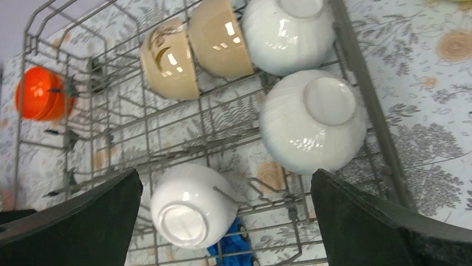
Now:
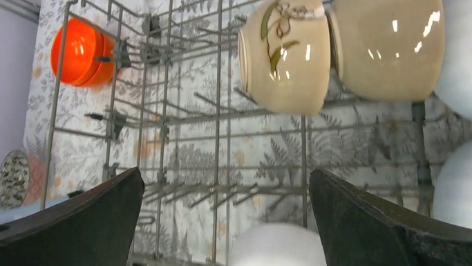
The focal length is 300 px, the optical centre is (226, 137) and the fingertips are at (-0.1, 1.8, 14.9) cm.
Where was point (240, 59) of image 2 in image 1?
[143, 67]
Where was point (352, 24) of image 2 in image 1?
[199, 33]
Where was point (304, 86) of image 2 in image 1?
[184, 76]
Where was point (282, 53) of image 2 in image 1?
[161, 55]
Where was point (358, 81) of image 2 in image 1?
[211, 64]
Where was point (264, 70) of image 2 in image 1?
[155, 70]
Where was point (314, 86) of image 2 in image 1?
[188, 74]
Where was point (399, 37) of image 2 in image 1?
[225, 35]
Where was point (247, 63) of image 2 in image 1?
[145, 68]
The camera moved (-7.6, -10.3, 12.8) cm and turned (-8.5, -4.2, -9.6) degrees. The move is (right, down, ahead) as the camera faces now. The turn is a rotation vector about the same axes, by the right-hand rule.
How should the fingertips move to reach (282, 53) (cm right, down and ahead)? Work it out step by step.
In image 1: (161, 55)
Lens distortion: small
Corrected for the turn = (161, 55) rotated by (8.5, 4.2, 9.6) degrees = (200, -2)
Disparity in x = 200 - 282 = -82 px
Pixels from centre = 200 - 226 = -26 px
Depth = (focal length * move right - pixels from centre * move ahead) / disparity = (300 * (-7.6) - (-26) * 12.8) / (-82) = (-2280 - (-332.8)) / (-82) = -1947.2 / (-82) = 23.7 cm
Right of the camera = (x - centre x) * depth / focal length = (282 - 226) * 23.7 / 300 = 4.4 cm
Down from the camera = (y - centre y) * depth / focal length = (53 - 137) * 23.7 / 300 = -6.6 cm
From the fingertips = (right, down, depth) - fingertips = (4.4, -6.6, 23.7) - (-0.1, 1.8, 14.9) = (4.5, -8.4, 8.8) cm
Between the fingers? no
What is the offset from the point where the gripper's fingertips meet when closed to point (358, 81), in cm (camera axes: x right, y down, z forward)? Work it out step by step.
In image 1: (211, 64)
Lens distortion: small
Corrected for the turn = (211, 64) rotated by (8.5, 4.2, 9.6) degrees = (250, 15)
Disparity in x = 250 - 358 = -108 px
Pixels from centre = 250 - 226 = 24 px
Depth = (focal length * move right - pixels from centre * move ahead) / disparity = (300 * (-7.6) - 24 * 12.8) / (-108) = (-2280 - 307.2) / (-108) = -2587.2 / (-108) = 24.0 cm
Right of the camera = (x - centre x) * depth / focal length = (358 - 226) * 24.0 / 300 = 10.6 cm
Down from the camera = (y - centre y) * depth / focal length = (81 - 137) * 24.0 / 300 = -4.5 cm
From the fingertips = (right, down, depth) - fingertips = (10.6, -4.5, 24.0) - (-0.1, 1.8, 14.9) = (10.7, -6.3, 9.1) cm
Between the fingers? no
